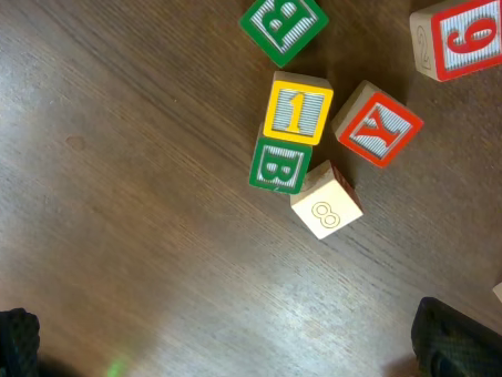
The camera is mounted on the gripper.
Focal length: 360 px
Grasp planning: width of the green cube near 282,156? Round it.
0.03 meters
Could a parallel gripper set to 0.05 meters close around the yellow cube near 300,93? Yes or no?
Yes
